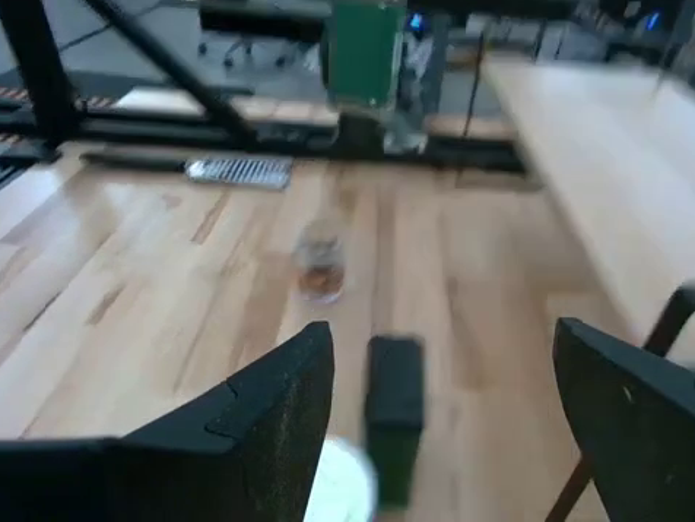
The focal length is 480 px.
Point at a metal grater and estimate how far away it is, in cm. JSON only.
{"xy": [247, 171], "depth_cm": 55.2}
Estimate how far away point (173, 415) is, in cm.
6.3
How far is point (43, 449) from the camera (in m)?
0.035
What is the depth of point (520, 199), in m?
0.568
